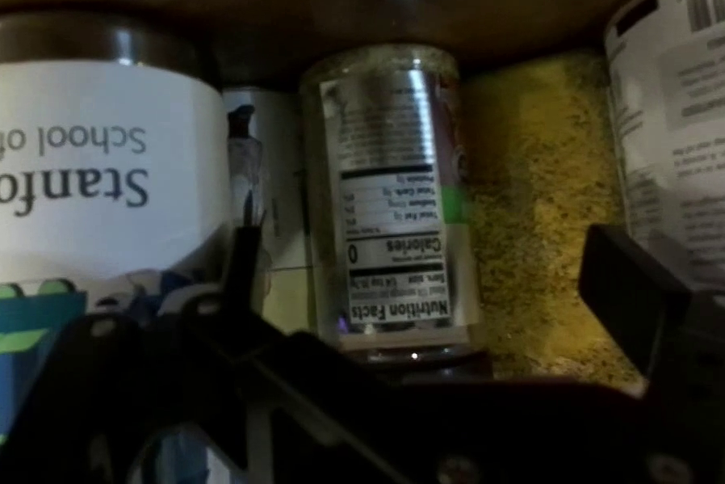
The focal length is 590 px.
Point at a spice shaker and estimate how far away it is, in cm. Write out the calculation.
Location: (393, 200)
Opposite edges: (377, 46), (404, 362)
Span in the image = sqrt((404 - 377)^2 + (362 - 46)^2) = 317 px
Real span: about 9.6 cm
Depth = focal length * real span / span in the image = 590 * 9.6 / 317 = 17.9 cm
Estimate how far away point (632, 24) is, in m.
0.165
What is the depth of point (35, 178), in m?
0.129
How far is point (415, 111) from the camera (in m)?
0.183
